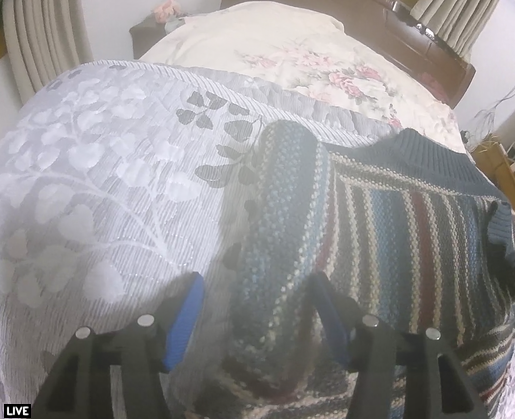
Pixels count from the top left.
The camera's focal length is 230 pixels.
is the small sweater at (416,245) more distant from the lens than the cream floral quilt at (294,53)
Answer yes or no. no
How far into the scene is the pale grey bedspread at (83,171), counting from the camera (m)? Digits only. 0.111
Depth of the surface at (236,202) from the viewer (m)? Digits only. 0.151
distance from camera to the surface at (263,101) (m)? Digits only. 0.218
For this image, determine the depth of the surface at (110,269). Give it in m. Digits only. 0.093
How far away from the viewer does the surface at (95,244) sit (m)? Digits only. 0.095
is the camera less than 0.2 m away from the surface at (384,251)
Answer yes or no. yes
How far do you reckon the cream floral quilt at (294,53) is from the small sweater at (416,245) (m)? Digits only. 0.786
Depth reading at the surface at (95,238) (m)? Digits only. 0.096
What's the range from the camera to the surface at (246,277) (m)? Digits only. 0.102
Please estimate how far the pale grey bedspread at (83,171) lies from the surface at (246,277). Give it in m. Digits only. 0.118
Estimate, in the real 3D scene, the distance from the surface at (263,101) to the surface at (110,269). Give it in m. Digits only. 0.204
